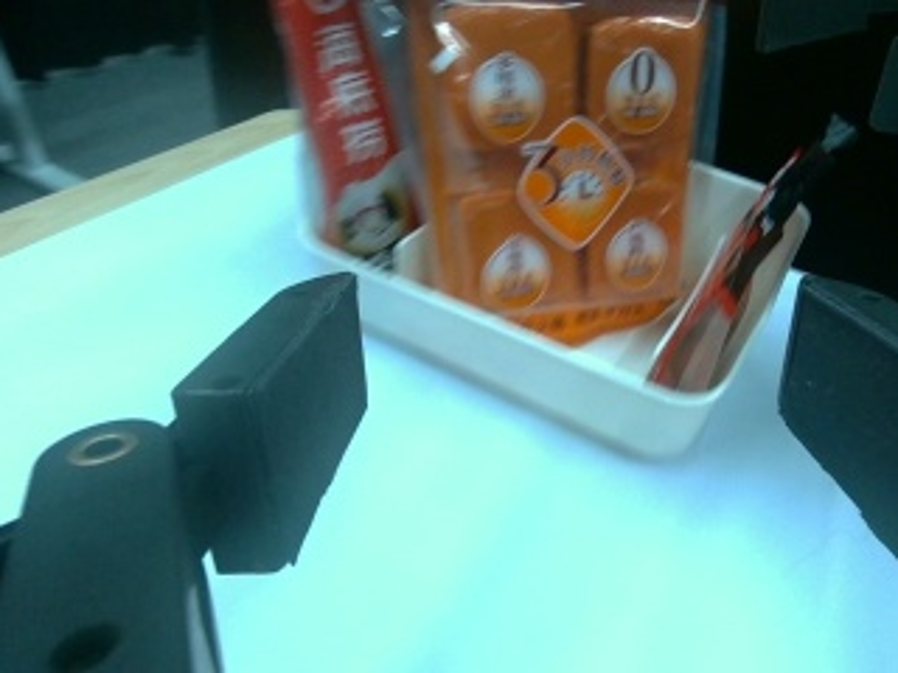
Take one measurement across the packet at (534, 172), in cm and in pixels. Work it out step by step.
True size ~ 13.3 cm
Opposite edges: (425, 172), (686, 172)
Apparent size = 686 - 425 = 261 px
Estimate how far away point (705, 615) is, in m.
0.242
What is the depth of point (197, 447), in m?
0.072
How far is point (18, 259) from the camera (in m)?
0.337
